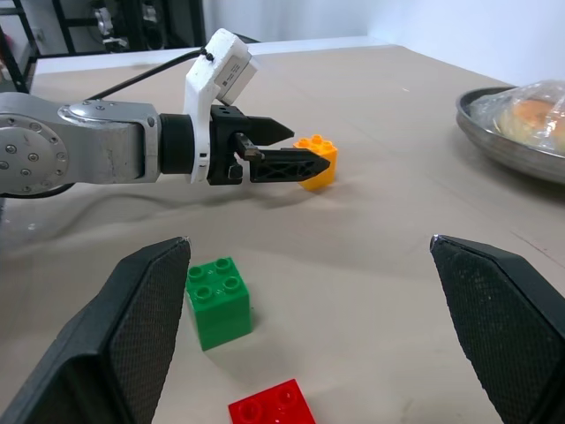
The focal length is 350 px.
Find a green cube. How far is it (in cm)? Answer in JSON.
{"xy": [217, 299], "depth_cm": 18.3}
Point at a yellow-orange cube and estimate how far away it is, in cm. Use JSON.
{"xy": [327, 175], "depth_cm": 32.8}
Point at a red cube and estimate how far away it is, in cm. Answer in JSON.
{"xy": [274, 409], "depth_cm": 14.0}
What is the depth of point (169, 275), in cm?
8.4
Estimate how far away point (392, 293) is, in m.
0.230
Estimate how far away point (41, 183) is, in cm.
22.4
